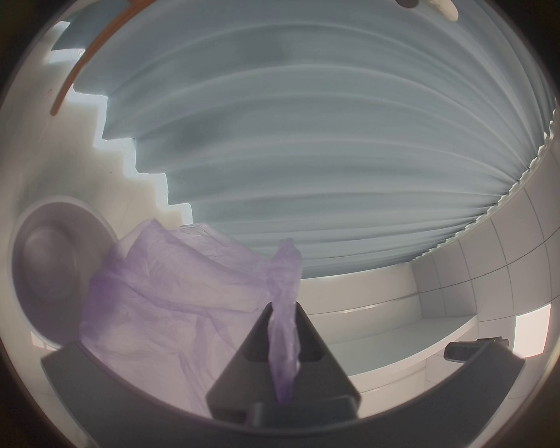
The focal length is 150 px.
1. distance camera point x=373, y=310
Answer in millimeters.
1989
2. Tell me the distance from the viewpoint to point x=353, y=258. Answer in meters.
1.520
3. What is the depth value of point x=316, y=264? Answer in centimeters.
160.5
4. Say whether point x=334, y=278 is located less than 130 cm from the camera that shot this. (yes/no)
no
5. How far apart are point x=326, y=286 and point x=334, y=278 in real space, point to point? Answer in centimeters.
18.5
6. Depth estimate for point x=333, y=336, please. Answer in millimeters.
1949
